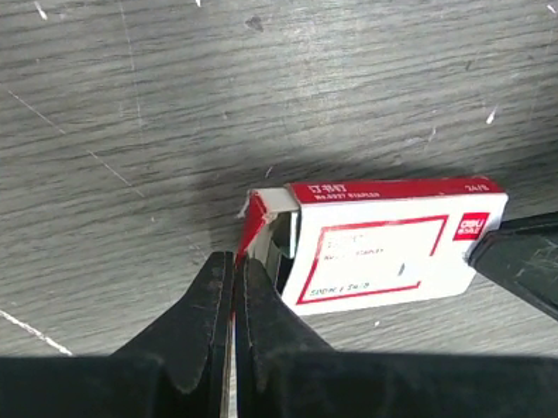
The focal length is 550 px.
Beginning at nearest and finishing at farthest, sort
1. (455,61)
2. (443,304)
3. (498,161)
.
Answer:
(455,61) < (498,161) < (443,304)

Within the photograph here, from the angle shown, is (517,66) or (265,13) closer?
(265,13)

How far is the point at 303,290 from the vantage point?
15.1cm

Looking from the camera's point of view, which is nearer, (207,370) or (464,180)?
(207,370)

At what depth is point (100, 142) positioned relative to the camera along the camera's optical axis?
5.28 inches

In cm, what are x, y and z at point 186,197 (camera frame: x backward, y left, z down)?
(-14.9, 2.5, -0.3)

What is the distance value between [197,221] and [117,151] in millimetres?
31

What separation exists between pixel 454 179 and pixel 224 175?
0.067 m

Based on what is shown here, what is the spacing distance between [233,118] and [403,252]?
6.2 cm

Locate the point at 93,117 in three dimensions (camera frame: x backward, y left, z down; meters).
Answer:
(-0.131, 0.045, -0.022)

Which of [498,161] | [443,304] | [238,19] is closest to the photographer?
[238,19]

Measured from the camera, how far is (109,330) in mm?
162

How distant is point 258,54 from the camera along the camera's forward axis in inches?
5.38

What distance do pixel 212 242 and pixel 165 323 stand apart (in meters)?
0.065

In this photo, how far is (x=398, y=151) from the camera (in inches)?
6.47

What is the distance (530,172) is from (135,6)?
135mm

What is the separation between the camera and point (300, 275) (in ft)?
0.482

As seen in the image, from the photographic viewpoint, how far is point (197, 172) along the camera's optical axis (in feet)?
0.481

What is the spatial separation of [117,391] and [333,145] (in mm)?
130

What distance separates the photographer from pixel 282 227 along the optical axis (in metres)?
0.139

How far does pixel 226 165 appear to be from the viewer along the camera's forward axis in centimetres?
14.8

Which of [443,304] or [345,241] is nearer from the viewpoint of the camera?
[345,241]

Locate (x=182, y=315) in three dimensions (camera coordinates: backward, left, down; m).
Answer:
(-0.098, 0.017, 0.019)
